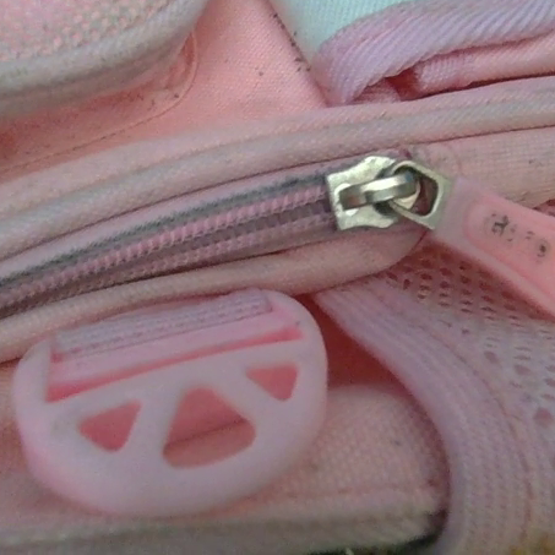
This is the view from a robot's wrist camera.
Question: Locate the pink plastic buckle and estimate the distance from the camera (m). (Use "absent" if it's out of view.)
Answer: (x=174, y=401), 0.06 m

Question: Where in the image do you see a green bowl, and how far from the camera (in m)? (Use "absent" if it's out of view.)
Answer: absent

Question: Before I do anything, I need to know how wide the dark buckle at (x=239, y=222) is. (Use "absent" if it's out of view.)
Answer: absent

